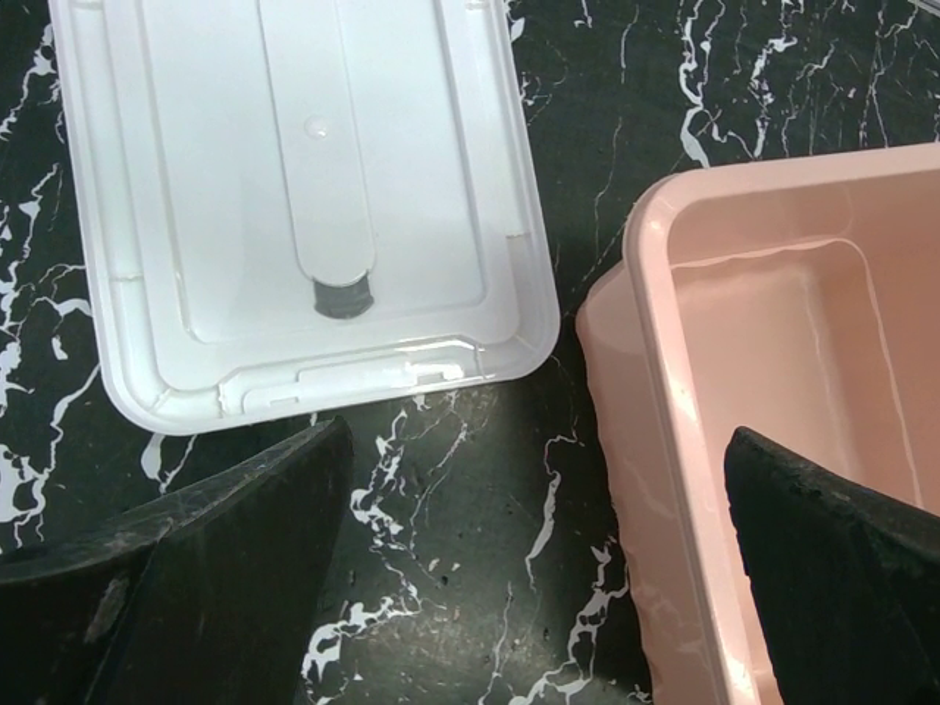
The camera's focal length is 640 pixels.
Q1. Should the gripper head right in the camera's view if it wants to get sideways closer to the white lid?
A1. no

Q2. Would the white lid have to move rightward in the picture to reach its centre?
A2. yes

